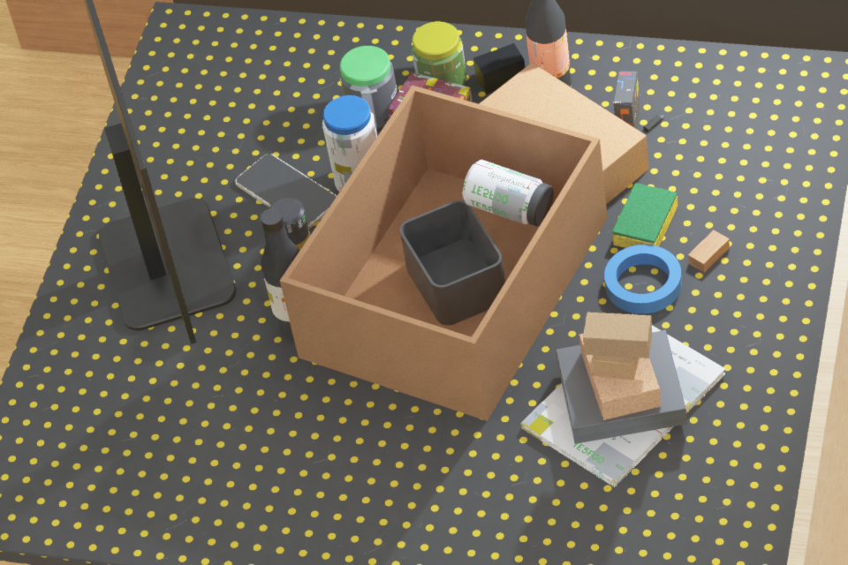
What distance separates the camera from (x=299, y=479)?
11.648 feet

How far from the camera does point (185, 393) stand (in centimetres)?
367.2

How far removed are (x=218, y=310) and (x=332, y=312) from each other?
10.66 inches

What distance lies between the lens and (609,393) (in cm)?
347.4

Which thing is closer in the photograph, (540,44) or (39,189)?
(540,44)

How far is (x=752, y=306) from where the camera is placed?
3.655 metres

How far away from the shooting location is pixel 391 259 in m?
3.785

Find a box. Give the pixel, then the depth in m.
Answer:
[627,98], 3.826 m

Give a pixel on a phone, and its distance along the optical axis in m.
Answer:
(283,184), 3.902 m

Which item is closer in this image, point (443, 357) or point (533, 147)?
point (443, 357)

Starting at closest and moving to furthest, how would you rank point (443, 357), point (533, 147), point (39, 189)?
1. point (443, 357)
2. point (533, 147)
3. point (39, 189)

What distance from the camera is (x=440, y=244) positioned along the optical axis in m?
3.779

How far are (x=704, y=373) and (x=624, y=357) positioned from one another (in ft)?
0.530

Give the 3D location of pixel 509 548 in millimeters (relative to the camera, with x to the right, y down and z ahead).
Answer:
(113, 353, 3437)

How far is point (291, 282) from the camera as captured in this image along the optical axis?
3557 mm

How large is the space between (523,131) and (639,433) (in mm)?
491

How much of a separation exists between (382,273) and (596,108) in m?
0.404

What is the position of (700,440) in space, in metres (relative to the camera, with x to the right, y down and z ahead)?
(0.375, 0.215, 3.514)

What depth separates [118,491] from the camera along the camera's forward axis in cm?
357.3
